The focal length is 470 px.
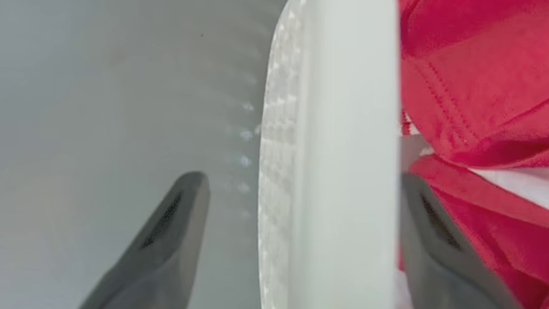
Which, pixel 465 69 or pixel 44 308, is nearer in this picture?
pixel 465 69

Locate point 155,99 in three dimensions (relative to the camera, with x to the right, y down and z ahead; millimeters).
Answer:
(-53, -25, 212)

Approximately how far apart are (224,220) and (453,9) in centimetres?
13.3

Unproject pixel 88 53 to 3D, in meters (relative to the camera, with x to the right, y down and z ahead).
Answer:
(-0.080, -0.044, 0.204)

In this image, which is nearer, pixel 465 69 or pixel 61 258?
pixel 465 69

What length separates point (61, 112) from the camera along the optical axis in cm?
20.3

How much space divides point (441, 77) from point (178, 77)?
0.117 meters

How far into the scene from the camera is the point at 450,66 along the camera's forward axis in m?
0.151

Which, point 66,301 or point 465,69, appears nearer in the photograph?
point 465,69

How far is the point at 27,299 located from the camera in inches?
8.03

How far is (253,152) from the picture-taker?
0.738ft

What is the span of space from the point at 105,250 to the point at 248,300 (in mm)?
71

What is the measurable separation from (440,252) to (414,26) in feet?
0.334

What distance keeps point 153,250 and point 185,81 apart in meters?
0.140

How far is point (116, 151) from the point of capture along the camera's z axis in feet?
0.688

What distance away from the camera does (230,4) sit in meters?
0.218

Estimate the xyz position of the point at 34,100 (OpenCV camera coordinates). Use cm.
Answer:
(-10.1, -2.3, 20.0)

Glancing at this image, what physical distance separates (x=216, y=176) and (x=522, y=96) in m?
0.133

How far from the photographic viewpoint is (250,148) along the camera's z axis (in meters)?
0.224

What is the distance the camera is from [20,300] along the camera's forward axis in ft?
0.667

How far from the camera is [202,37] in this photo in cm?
21.6
